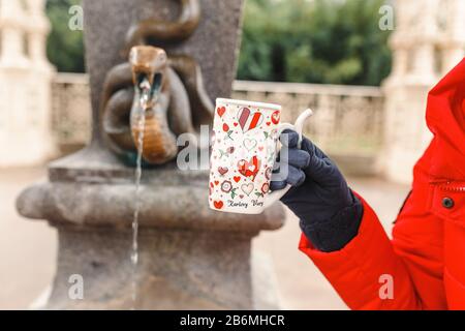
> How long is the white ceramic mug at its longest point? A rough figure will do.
0.12 m
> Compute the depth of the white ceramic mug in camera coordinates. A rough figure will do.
0.80 m
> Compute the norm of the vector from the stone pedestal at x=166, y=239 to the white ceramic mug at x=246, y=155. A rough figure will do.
0.57 m
